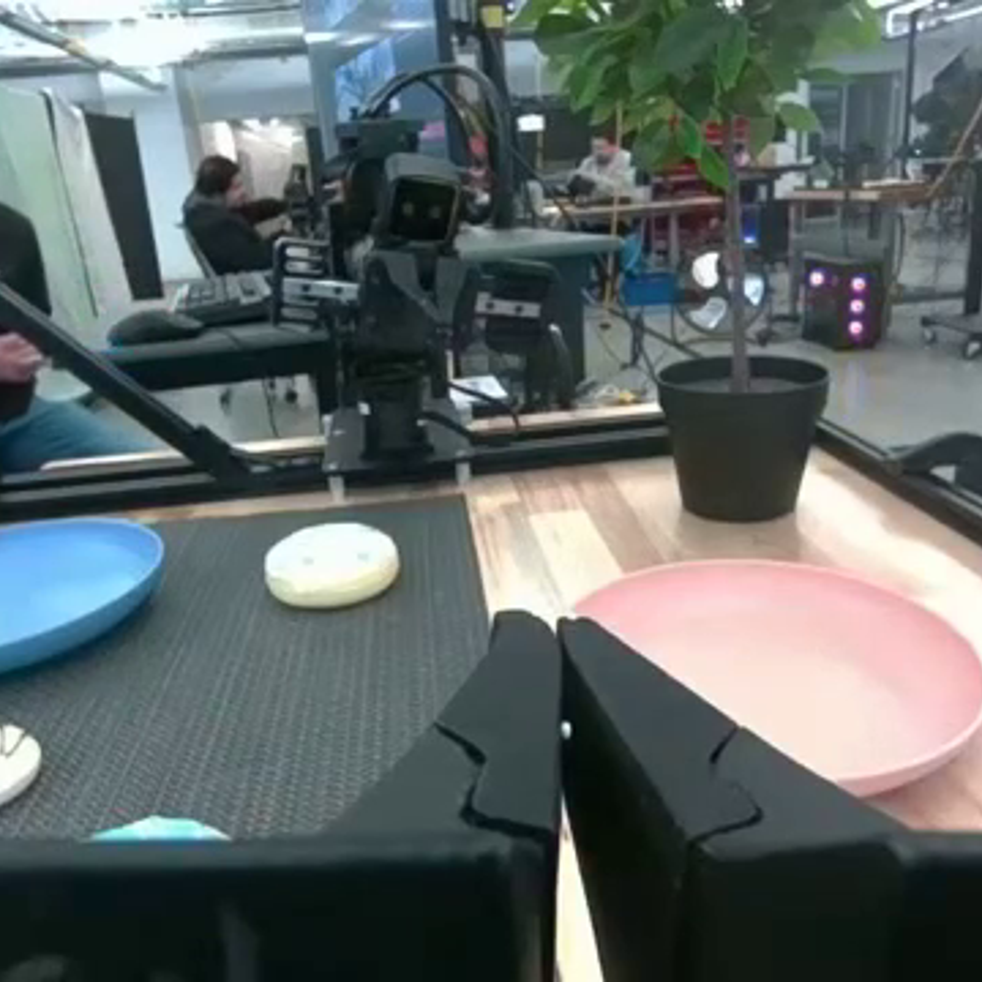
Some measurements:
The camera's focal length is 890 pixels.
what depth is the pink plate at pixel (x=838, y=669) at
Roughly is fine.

428 millimetres

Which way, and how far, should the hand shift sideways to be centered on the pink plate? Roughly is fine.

Right: 168 millimetres

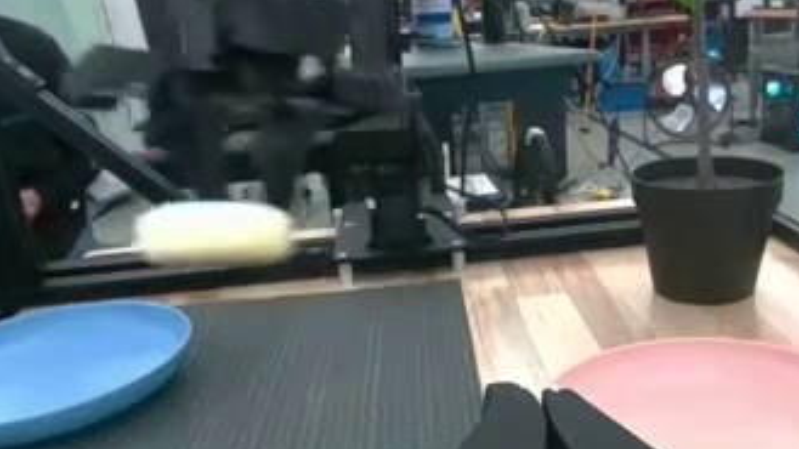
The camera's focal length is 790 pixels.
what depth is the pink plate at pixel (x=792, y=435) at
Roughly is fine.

428 millimetres

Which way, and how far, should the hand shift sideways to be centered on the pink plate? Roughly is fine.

Right: 168 millimetres

